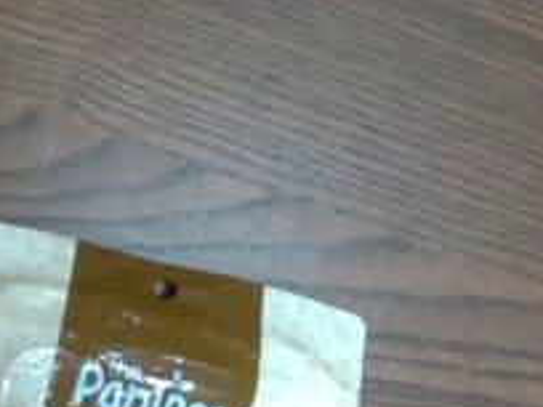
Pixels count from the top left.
how far is the spot at (x=536, y=35) from the spot at (x=358, y=33) in real life
(Unit: mm) Roughly is fine. Use a full sentence.

The straight-line distance between the spot at (x=358, y=33) and the spot at (x=536, y=35) is 72 mm.

how far apart the spot at (x=110, y=392) and the spot at (x=113, y=222)
(Unit: mm) Roughly is fine. Use a full sentence.

The real-world distance between the spot at (x=110, y=392) and the spot at (x=113, y=222) is approximately 65 mm.

What depth does the camera see the spot at (x=110, y=392) at? (Unit: mm) Roughly is fine. Use a full sentence.

From the lens, the spot at (x=110, y=392) is about 273 mm away.

What's the camera depth reading for the spot at (x=536, y=35)? (Unit: mm) Roughly is fine. Use a full sentence.

From where the picture was taken, the spot at (x=536, y=35) is about 373 mm away.

Give me the direct distance from the spot at (x=515, y=400) to the spot at (x=91, y=41). (Unit: mm) Roughly is fine. Use a full sentence.

The segment joining the spot at (x=515, y=400) and the spot at (x=91, y=41) has a length of 208 mm.

distance from camera to the spot at (x=91, y=41)? (Unit: mm) Roughly is fine. Use a full sentence.

The depth of the spot at (x=91, y=41) is 313 mm.

Give the depth of the spot at (x=113, y=222) relative to the camera. (Unit: mm) Roughly is fine. Use a full sentence.

The spot at (x=113, y=222) sits 307 mm from the camera.

